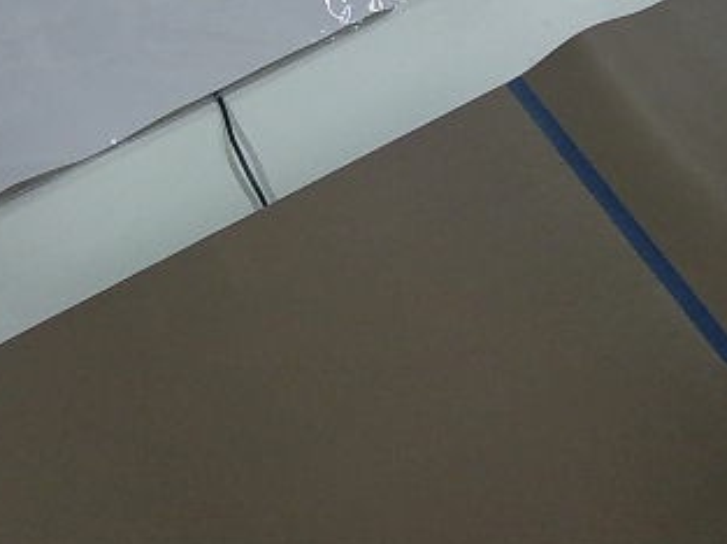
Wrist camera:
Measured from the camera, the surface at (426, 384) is 21.1 in away.
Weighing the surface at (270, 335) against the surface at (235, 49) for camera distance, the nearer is the surface at (270, 335).
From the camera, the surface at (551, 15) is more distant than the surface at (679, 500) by 10.3 in.
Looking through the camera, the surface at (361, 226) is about 22.7 in away.
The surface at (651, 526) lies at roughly 19.4 in from the camera.
